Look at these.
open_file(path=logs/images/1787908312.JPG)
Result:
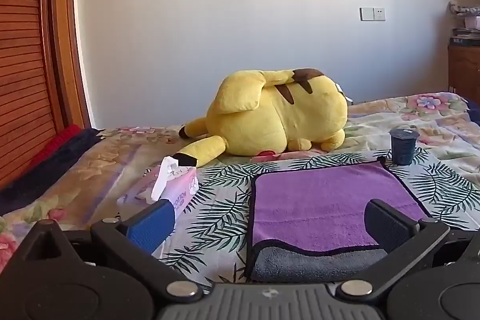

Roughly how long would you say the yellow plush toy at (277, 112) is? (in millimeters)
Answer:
382
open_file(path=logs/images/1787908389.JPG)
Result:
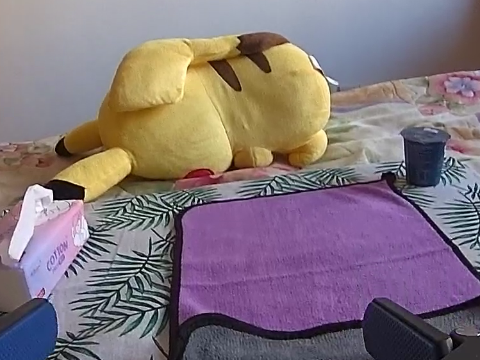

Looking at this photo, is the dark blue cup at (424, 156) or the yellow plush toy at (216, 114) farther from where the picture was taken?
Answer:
yellow plush toy
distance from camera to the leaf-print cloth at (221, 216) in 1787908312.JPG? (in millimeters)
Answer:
485
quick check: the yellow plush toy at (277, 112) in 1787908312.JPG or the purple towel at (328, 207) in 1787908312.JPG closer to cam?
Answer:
purple towel
